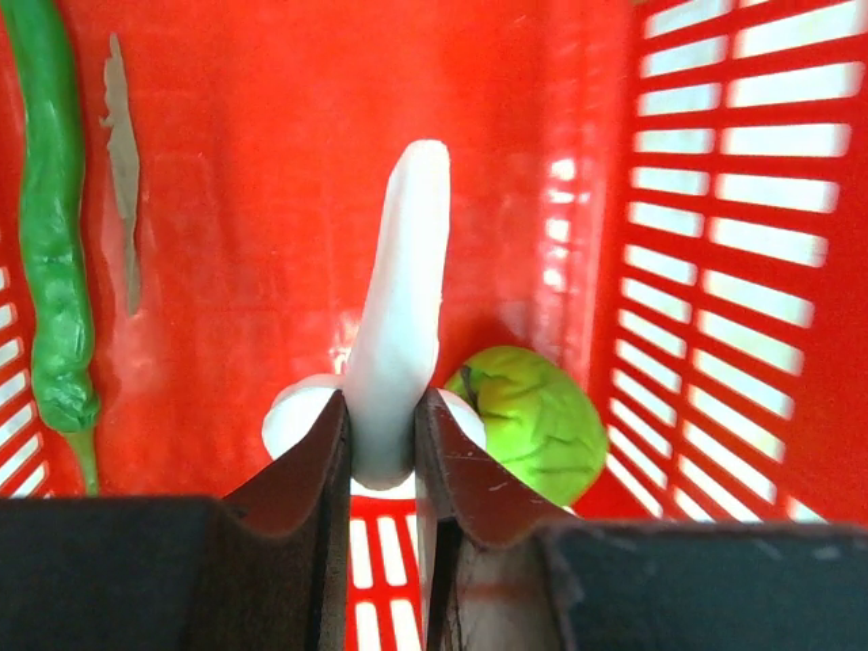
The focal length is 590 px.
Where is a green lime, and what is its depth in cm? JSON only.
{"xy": [529, 421], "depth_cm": 22.9}
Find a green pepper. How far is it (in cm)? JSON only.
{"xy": [54, 231], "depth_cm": 22.0}
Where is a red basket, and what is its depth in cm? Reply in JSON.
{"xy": [753, 271], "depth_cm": 18.5}
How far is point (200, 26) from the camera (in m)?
0.22
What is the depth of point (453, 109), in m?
0.24
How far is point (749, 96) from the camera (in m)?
0.18
